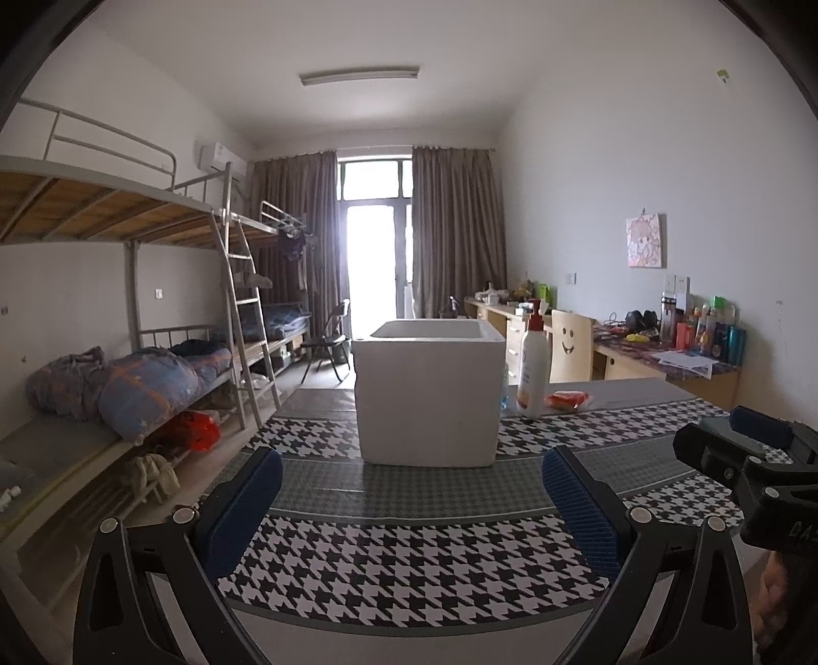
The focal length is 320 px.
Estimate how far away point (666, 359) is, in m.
0.823
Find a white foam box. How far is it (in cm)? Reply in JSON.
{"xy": [430, 377], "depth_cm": 34.5}
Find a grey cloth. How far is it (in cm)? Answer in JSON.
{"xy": [458, 227], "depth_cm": 369.6}
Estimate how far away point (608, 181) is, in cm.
152.1
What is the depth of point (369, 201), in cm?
372.8
